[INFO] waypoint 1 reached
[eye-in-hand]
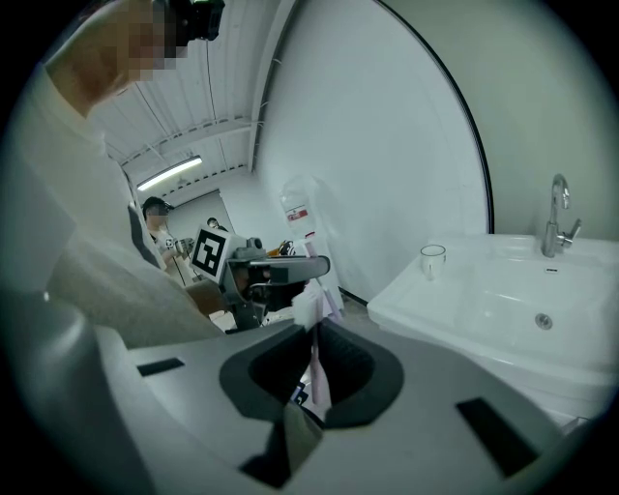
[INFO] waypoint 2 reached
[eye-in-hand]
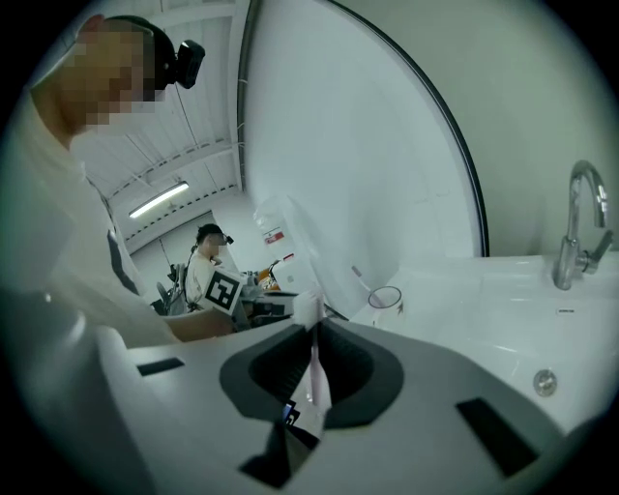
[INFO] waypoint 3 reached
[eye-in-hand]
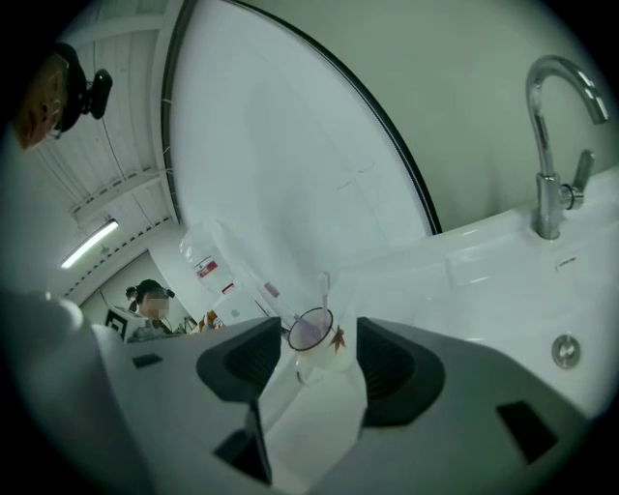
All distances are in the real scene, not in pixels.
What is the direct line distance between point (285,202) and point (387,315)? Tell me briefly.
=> It's about 0.44 m.
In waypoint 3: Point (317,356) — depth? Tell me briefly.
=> Depth: 0.16 m.
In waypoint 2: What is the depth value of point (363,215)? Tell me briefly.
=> Around 0.62 m.
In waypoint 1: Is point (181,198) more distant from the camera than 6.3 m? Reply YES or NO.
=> NO
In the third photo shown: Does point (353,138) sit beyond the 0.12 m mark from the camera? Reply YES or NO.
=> YES
